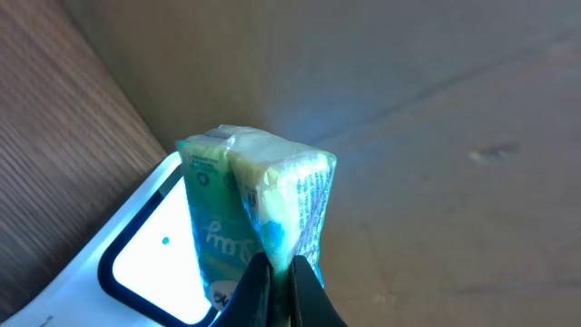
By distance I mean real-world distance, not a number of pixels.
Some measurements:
the point at [527, 307] distance from the point at [358, 140]: 15.1 centimetres
depth of the point at [510, 261]: 17.7 centimetres
the point at [337, 193] z-depth: 21.4 centimetres
depth to the point at [358, 140]: 18.9 centimetres
the point at [248, 109] z distance from camera: 21.8 centimetres
real distance the point at [484, 309] to the point at [510, 261]: 4.6 centimetres
